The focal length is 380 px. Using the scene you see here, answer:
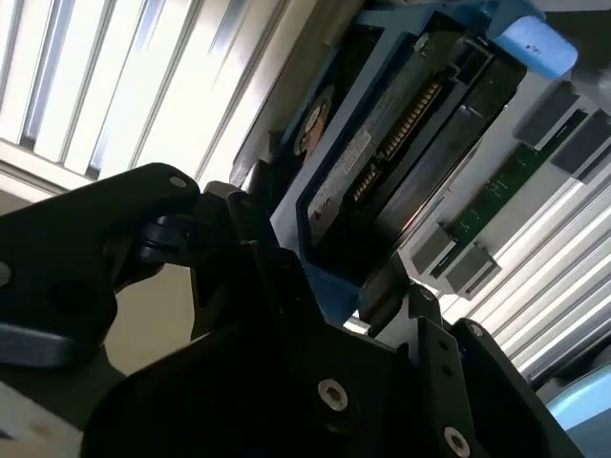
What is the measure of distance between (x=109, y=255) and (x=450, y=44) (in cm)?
8.7

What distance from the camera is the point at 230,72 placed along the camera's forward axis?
0.22 meters

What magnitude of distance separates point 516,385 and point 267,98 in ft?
0.65

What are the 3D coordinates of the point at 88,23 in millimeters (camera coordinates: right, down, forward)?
(-119, -114, 204)

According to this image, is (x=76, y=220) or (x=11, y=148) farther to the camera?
(x=11, y=148)

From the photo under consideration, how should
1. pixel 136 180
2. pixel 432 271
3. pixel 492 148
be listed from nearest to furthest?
pixel 136 180
pixel 492 148
pixel 432 271

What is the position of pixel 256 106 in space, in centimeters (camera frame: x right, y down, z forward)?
(-3.1, -7.8, 23.2)

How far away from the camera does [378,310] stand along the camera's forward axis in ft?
0.39

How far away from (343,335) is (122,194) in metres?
0.06

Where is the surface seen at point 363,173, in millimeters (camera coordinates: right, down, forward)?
(15, -15, 98)

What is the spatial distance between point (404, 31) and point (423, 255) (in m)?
0.19

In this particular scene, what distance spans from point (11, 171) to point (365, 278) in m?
0.26

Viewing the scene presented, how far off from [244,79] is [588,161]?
8.59 inches

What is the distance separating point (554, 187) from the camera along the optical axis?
0.877ft

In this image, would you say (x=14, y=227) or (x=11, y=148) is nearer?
(x=14, y=227)

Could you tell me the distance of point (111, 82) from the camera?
220 millimetres

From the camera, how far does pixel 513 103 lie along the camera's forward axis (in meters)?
0.23

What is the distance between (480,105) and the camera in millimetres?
86

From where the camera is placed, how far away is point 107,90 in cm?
22.2

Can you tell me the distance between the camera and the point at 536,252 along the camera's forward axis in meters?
0.30

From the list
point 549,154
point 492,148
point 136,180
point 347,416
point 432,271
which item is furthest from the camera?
point 432,271

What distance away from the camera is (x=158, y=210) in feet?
0.29

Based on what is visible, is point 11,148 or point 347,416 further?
point 11,148
